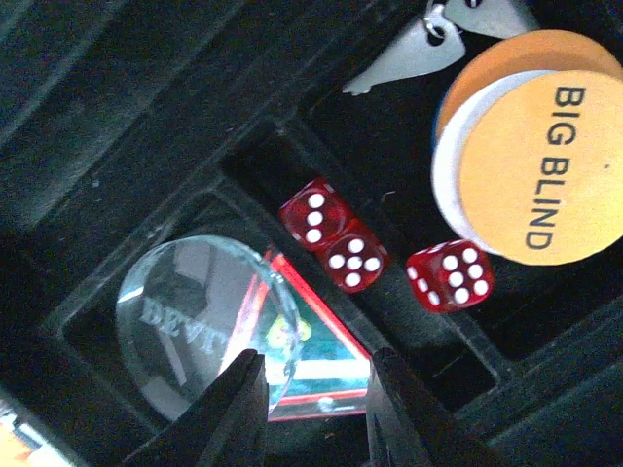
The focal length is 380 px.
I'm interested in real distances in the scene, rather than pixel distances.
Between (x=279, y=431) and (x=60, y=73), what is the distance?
132 mm

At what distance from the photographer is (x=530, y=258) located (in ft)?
0.32

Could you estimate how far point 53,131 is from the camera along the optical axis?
112mm

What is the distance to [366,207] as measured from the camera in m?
0.11

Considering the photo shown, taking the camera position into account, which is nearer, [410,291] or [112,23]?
[112,23]

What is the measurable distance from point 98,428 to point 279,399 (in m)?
0.06

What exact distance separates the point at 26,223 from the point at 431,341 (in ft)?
0.46

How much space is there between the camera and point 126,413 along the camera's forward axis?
0.12 meters

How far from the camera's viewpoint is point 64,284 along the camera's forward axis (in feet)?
0.42

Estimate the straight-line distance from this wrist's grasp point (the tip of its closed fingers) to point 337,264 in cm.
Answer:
2.9

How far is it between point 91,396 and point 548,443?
0.15m

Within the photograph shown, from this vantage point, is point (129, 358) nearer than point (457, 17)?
No

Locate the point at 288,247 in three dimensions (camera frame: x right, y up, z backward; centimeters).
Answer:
(-0.7, -0.4, -11.1)

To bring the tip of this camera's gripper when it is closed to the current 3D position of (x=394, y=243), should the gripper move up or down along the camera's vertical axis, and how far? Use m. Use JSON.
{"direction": "up", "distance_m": 0.031}

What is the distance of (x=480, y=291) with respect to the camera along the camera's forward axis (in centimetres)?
10.1

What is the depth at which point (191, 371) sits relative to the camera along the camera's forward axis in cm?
12.0

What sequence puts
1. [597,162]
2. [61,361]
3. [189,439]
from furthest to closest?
[61,361], [597,162], [189,439]

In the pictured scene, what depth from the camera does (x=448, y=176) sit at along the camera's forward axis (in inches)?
3.86

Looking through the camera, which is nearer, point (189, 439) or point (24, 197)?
point (189, 439)

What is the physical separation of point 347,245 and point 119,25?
0.08 metres

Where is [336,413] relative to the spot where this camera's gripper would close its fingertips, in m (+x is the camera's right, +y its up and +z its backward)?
(0.007, -0.026, -0.031)

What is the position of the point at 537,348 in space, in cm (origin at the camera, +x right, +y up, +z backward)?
(6.3, -3.2, -10.6)

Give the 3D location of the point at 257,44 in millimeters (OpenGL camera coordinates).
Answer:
(-16, 54, -109)

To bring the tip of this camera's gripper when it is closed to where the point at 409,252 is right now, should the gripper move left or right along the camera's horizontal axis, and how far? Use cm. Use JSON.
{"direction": "right", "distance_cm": 2.7}

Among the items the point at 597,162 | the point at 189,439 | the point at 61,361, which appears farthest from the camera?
the point at 61,361

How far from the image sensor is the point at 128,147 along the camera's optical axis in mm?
119

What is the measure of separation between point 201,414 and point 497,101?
9.2 cm
